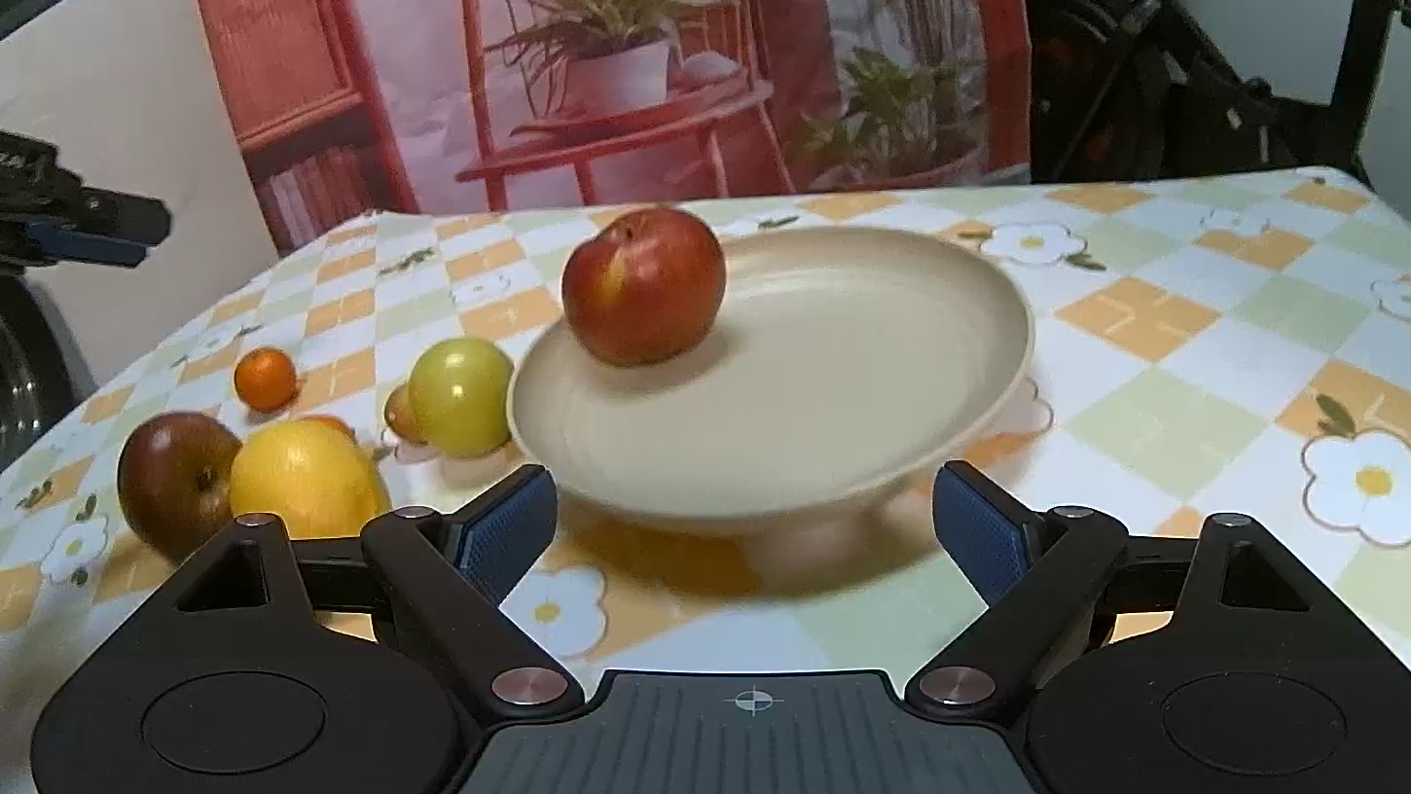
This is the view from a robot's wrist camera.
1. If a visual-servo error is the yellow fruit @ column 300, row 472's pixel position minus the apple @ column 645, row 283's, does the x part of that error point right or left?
left
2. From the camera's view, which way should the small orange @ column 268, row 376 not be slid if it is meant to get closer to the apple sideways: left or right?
left
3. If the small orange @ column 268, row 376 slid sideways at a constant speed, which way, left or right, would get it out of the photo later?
right
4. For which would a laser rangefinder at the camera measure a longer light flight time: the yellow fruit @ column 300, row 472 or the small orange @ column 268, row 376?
the small orange
